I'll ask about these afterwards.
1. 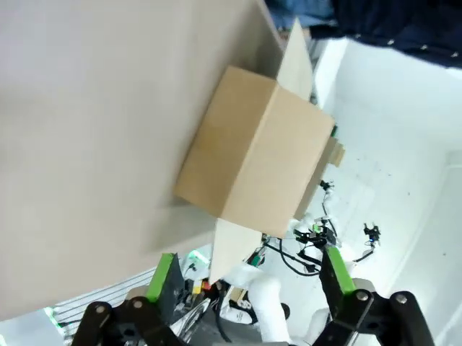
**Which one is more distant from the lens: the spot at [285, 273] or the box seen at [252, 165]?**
the spot at [285, 273]

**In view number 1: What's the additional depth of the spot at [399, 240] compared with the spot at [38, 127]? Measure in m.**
~2.99m

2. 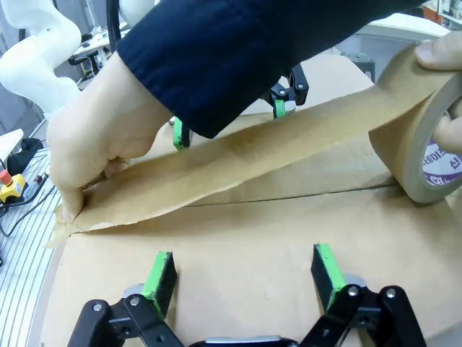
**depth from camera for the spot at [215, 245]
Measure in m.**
~0.17m

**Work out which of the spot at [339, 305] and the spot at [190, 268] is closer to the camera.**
the spot at [339, 305]

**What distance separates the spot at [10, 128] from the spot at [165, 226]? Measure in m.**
~3.35m

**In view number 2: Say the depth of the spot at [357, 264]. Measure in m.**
~0.15m

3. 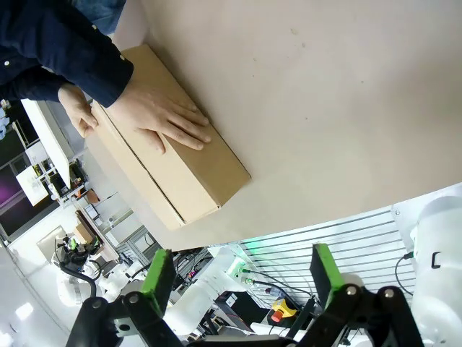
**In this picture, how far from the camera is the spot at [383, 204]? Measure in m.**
~0.35m

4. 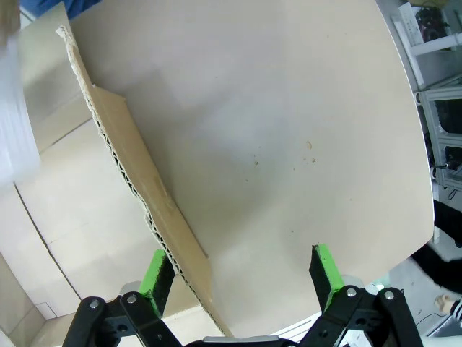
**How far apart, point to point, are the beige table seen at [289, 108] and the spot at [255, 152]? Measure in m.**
~0.07m

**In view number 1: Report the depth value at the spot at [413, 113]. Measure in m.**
~2.81m

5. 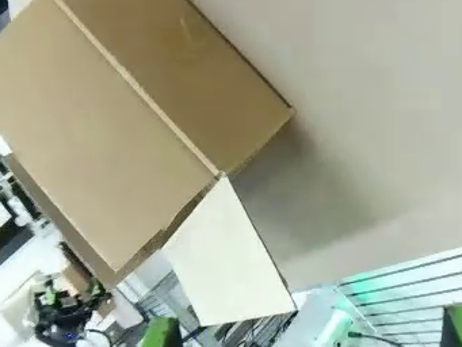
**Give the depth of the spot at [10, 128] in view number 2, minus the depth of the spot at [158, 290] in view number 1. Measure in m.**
2.16m

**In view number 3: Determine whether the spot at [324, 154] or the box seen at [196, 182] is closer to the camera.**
the spot at [324, 154]

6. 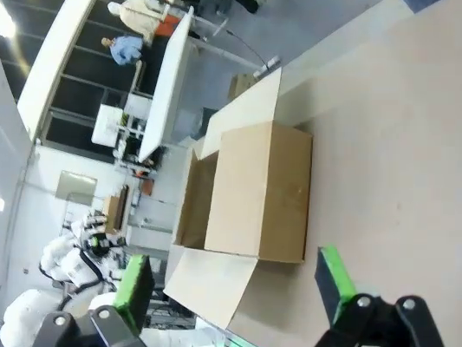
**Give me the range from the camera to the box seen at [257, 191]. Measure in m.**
~0.53m

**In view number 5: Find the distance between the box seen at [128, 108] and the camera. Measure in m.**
~0.42m

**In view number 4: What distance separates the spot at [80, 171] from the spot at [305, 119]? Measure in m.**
~0.31m

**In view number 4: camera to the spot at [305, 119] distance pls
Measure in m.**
~0.33m

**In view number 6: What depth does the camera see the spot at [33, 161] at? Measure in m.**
~5.43m

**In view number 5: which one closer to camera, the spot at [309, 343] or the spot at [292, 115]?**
the spot at [292, 115]

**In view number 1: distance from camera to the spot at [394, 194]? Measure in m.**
~3.31m

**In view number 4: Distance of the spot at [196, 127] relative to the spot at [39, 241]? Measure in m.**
~0.30m

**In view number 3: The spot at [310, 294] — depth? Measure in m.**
~0.84m

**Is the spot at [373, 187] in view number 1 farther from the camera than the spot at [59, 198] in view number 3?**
no

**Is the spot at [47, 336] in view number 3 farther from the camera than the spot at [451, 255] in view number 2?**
yes

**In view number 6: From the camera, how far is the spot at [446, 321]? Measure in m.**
~0.28m

